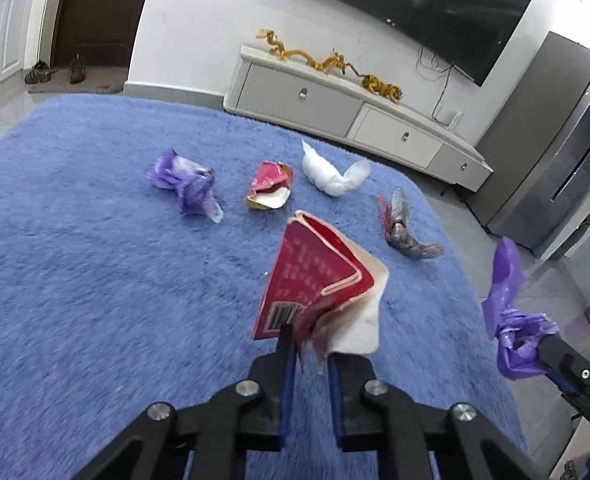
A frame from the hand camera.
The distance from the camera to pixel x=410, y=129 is 146.0 cm.
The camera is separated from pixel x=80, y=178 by 19.9 cm.
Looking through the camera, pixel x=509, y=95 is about 156.6 cm away.
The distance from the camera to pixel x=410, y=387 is 17.4 cm.
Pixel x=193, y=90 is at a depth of 137.0 cm.
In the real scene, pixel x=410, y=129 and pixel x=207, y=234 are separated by 156.8 cm, point to point.
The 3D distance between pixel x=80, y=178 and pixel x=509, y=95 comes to 252.3 cm.
